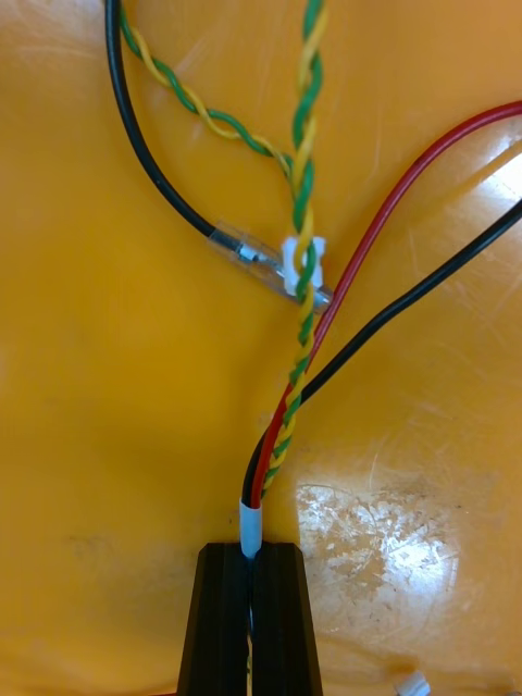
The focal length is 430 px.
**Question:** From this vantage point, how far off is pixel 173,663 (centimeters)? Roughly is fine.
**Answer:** 12 cm or so.

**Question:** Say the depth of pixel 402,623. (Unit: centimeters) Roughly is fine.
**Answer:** Somewhere near 11 cm.

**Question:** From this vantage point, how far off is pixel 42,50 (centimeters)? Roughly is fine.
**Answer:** That's 6 cm.

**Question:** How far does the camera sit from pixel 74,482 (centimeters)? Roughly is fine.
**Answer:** It's about 9 cm away.

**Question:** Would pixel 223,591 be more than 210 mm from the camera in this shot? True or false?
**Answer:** false

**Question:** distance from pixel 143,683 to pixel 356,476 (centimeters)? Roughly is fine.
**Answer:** I'd say 9 cm.

